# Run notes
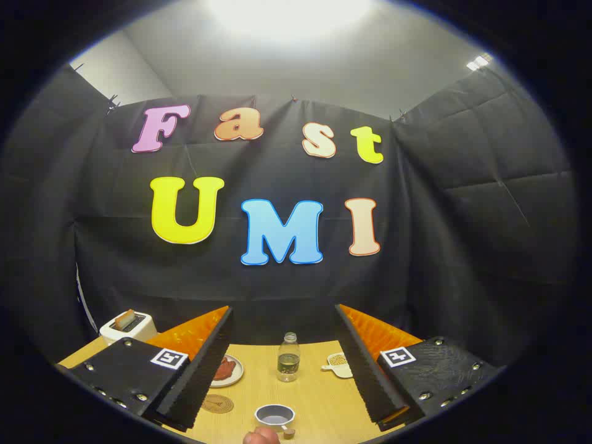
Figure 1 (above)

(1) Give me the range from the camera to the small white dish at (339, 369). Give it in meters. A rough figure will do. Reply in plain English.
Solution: I'd say 0.46 m.
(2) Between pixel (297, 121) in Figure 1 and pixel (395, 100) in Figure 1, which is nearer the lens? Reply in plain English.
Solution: Pixel (297, 121) in Figure 1 is closer.
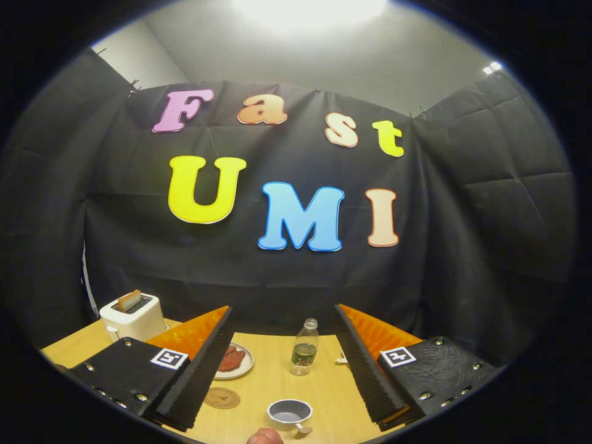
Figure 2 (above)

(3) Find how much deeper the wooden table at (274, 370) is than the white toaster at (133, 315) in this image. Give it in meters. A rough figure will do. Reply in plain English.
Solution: The gap is 0.07 m.
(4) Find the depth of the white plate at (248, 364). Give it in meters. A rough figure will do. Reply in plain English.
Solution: That's 0.42 m.
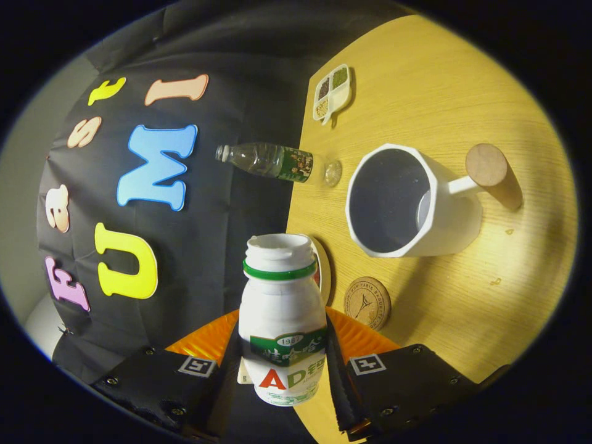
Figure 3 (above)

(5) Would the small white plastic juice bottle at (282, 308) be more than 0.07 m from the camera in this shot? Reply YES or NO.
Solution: YES
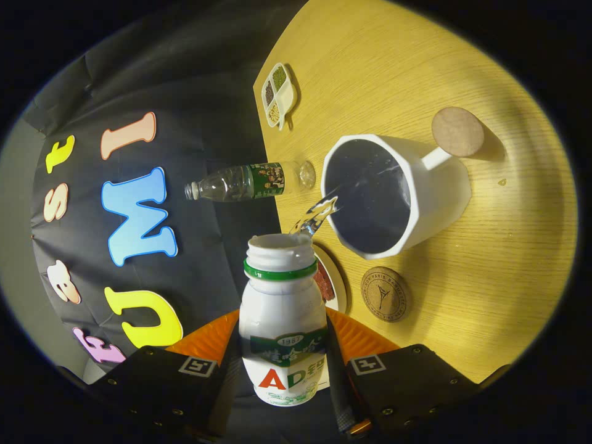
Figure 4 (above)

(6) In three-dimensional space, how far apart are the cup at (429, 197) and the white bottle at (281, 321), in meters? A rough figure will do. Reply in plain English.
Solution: That's roughly 0.10 m.
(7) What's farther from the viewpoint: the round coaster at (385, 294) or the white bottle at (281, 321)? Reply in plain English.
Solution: The round coaster, I'd say.
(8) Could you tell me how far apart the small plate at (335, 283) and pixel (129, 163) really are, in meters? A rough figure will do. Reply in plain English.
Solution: ~0.84 m
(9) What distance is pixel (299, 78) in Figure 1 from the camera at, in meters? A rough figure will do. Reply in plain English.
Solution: Looks like 1.05 m.
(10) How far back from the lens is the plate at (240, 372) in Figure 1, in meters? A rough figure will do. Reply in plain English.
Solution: Approximately 0.44 m.
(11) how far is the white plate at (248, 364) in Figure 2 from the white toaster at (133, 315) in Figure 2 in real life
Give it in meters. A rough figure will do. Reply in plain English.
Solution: My estimate is 0.36 m.
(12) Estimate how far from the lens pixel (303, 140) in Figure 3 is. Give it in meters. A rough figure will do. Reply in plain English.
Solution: 0.57 m or so.
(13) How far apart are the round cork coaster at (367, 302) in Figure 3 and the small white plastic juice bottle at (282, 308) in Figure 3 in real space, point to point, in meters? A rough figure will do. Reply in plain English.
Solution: Looks like 0.17 m.
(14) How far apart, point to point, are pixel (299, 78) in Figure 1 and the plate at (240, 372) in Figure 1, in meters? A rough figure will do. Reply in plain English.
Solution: Roughly 1.79 m in a straight line.
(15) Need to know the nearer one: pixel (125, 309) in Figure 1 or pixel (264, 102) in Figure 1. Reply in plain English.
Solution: Pixel (125, 309) in Figure 1, it seems.
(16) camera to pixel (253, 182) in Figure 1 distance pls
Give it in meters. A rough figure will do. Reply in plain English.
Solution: Roughly 0.84 m.
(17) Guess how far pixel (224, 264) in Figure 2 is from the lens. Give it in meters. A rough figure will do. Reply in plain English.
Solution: I'd say 0.73 m.
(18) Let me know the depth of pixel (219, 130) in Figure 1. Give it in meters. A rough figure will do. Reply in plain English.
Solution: Roughly 0.84 m from the viewpoint.
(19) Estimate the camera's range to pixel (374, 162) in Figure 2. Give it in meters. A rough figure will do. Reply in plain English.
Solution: 0.93 m.
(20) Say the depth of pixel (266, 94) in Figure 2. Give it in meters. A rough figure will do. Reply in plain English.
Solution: The depth is 0.87 m.
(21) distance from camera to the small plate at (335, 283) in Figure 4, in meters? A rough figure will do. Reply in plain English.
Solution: Maybe 0.29 m.
